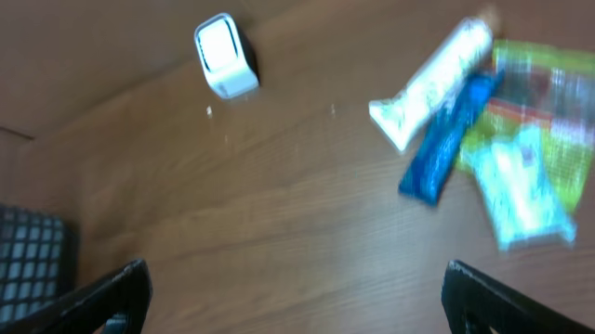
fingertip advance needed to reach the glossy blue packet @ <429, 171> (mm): 272
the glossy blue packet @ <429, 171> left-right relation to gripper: right
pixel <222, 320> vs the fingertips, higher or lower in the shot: lower
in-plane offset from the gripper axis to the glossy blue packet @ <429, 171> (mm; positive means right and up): (167, -93)
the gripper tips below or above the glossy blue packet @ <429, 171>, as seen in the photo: below
